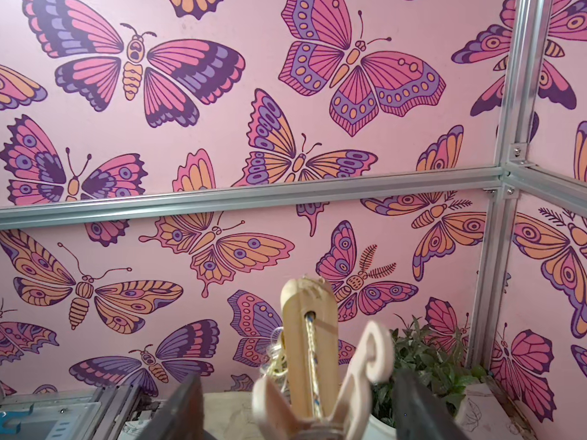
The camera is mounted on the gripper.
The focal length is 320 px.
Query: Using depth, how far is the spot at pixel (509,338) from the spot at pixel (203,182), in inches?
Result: Roughly 24.5 in.
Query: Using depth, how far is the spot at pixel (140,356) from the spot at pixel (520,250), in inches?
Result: Roughly 29.3 in.
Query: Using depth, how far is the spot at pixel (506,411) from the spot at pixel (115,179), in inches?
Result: Roughly 31.2 in.
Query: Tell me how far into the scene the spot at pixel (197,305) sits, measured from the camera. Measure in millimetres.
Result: Approximately 622 mm.
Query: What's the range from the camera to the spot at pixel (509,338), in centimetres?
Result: Somewhere near 59.7 cm.
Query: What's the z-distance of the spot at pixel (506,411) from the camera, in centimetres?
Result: The spot at pixel (506,411) sits about 58.5 cm away.
